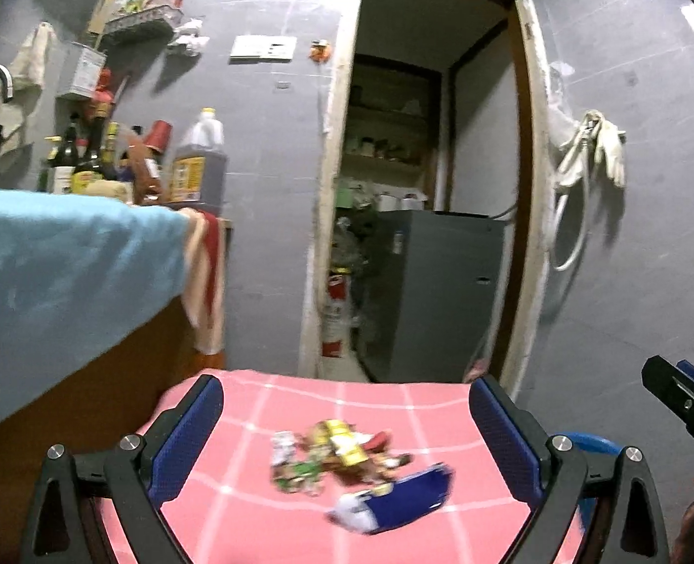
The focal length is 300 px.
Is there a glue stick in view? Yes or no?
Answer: No.
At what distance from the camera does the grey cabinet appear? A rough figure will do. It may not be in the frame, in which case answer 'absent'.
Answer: Approximately 1.22 metres.
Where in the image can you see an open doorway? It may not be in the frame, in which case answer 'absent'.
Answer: (421, 182)
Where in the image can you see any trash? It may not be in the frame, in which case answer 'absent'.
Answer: (342, 458)
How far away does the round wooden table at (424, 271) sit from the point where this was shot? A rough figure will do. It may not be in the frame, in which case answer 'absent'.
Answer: absent
